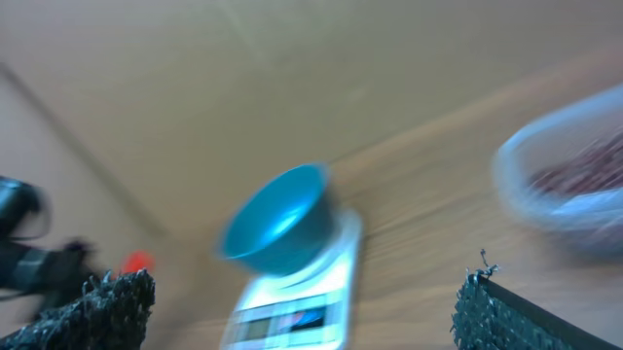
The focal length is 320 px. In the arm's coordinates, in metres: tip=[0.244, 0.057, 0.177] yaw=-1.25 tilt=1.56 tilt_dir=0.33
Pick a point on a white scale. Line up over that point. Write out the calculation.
White scale: pixel (290, 315)
Where the gripper would land: below the picture
Gap right in the picture ≈ -0.133 m
Gap up in the picture ≈ 0.179 m
Picture right, in the arm's axes = (cos(yaw), sin(yaw)) = (cos(-1.25), sin(-1.25)) = (0.315, -0.949)
Picture up, in the arm's axes = (-sin(yaw), cos(yaw)) = (0.949, 0.315)
Move = gap right · picture right + gap up · picture up = -0.133 · (0.315, -0.949) + 0.179 · (0.949, 0.315) = (0.128, 0.183) m
New position = tip + move = (0.244, 0.057) + (0.128, 0.183) = (0.372, 0.240) m
Length of the move = √(0.128² + 0.183²) = 0.223 m
Already lined up (within 0.02 m)? 0.223 ≥ 0.02, so no
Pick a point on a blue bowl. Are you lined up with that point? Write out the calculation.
Blue bowl: pixel (284, 239)
Where the gripper would land: below the picture
Gap right in the picture ≈ -0.092 m
Gap up in the picture ≈ 0.200 m
Picture right, in the arm's axes = (cos(yaw), sin(yaw)) = (cos(-1.25), sin(-1.25)) = (0.315, -0.949)
Picture up, in the arm's axes = (-sin(yaw), cos(yaw)) = (0.949, 0.315)
Move = gap right · picture right + gap up · picture up = -0.092 · (0.315, -0.949) + 0.200 · (0.949, 0.315) = (0.161, 0.150) m
New position = tip + move = (0.244, 0.057) + (0.161, 0.150) = (0.405, 0.207) m
Length of the move = √(0.161² + 0.150²) = 0.220 m
Lined up (within 0.02 m)? 0.220 ≥ 0.02, so no
